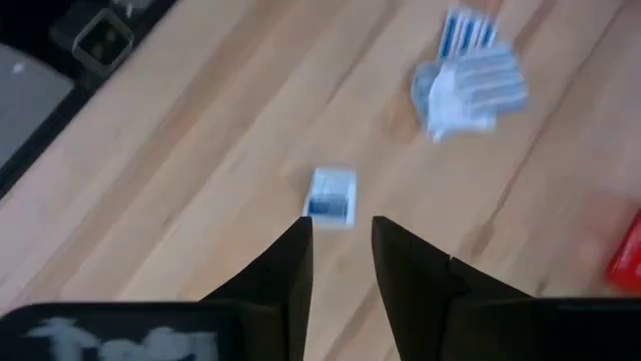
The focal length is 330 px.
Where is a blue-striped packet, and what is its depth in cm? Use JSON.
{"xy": [471, 30], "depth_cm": 31.7}
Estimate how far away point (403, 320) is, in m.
0.087
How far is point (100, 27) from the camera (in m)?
0.299
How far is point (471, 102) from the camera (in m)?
0.307
